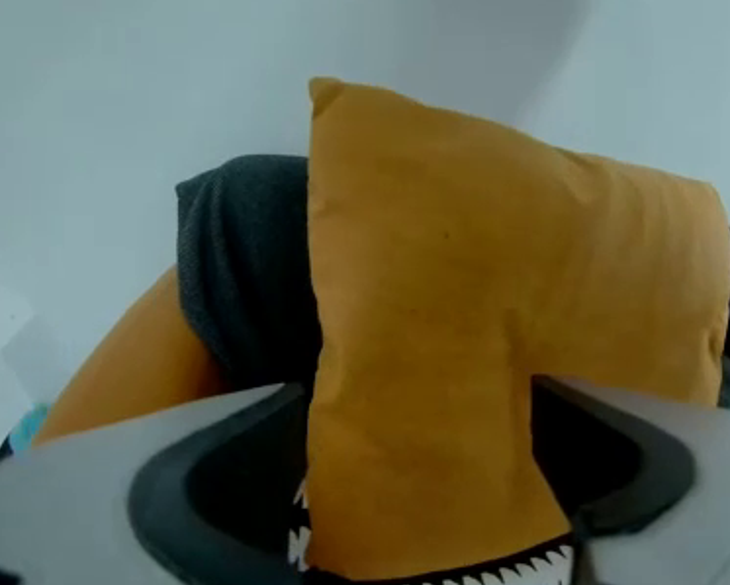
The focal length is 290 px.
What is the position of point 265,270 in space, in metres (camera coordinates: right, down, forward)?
(-0.093, -0.018, 0.273)

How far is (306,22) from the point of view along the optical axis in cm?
21.8

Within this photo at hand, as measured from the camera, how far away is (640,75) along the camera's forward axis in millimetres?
231

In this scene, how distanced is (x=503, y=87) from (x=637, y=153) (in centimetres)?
25.5

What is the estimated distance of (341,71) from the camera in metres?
0.25

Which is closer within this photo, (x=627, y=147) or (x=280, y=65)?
(x=280, y=65)

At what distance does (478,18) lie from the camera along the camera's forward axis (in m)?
0.21

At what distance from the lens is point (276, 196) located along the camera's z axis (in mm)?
266

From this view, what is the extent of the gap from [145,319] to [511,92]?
17.13 inches

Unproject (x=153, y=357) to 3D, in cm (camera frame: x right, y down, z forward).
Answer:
(-17.0, 5.6, 22.2)

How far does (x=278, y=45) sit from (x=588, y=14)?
37.1 cm

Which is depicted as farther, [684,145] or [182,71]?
[684,145]

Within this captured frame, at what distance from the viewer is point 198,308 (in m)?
0.25

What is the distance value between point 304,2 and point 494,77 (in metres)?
0.22

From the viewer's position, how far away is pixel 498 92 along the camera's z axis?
26.0 centimetres

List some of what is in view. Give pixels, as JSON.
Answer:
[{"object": "large orange cushion", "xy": [484, 296]}]

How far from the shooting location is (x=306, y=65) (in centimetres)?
24.3
